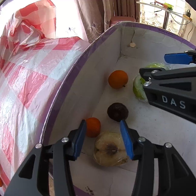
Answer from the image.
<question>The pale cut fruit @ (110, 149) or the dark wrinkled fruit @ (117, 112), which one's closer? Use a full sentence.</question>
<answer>Between the dark wrinkled fruit @ (117, 112) and the pale cut fruit @ (110, 149), the lens is nearest to the pale cut fruit.</answer>
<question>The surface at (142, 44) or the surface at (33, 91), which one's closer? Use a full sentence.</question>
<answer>Between the surface at (33, 91) and the surface at (142, 44), the lens is nearest to the surface at (33, 91).</answer>
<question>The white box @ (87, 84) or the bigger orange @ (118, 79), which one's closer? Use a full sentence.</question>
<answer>Between the bigger orange @ (118, 79) and the white box @ (87, 84), the lens is nearest to the white box.</answer>
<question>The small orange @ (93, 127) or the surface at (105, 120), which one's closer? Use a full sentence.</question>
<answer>Between the surface at (105, 120) and the small orange @ (93, 127), the lens is nearest to the small orange @ (93, 127).</answer>
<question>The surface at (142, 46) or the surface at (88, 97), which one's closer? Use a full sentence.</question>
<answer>Between the surface at (88, 97) and the surface at (142, 46), the lens is nearest to the surface at (88, 97).</answer>
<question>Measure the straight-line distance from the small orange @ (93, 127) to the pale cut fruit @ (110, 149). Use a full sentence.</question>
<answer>From the small orange @ (93, 127) to the pale cut fruit @ (110, 149) it is 4.6 cm.</answer>
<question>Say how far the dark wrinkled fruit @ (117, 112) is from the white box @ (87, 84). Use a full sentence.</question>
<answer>The distance separating the dark wrinkled fruit @ (117, 112) and the white box @ (87, 84) is roughly 7.4 cm.</answer>
